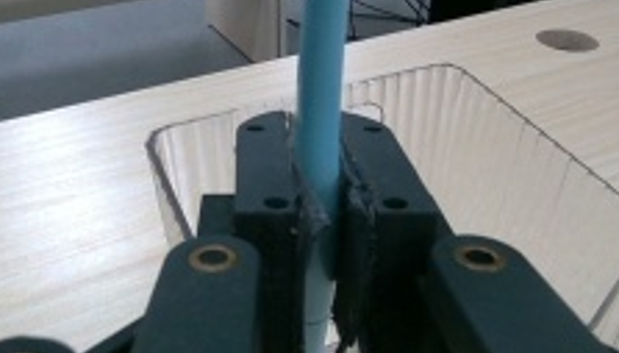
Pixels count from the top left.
Prompt: depth check: the spot at (276,162) vs the spot at (6,126), which is farther
Response: the spot at (6,126)

Prompt: Which of the spot at (101,159) and the spot at (398,259) is at the greater distance from the camera?
Response: the spot at (101,159)

Prompt: Need depth of the spot at (31,209) from the camera.
Response: 325 mm

Prompt: How far into the scene is the spot at (156,40), counting from the camera?
Response: 2196 mm

